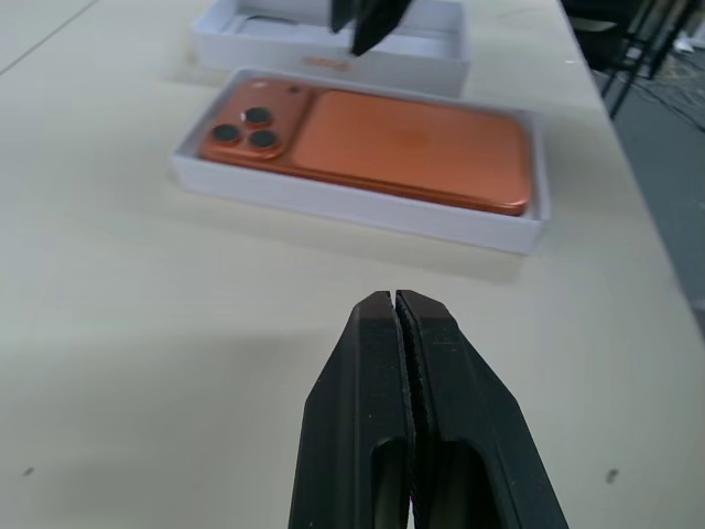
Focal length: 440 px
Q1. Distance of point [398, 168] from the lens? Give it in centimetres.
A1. approximately 20.0 cm

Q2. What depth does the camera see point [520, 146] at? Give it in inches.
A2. approximately 8.5 in

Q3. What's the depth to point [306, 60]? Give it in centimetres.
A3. approximately 28.1 cm

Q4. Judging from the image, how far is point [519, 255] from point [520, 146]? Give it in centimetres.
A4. approximately 5.7 cm

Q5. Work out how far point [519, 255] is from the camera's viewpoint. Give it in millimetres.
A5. approximately 205 mm

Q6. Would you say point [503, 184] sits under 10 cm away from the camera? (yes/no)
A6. no

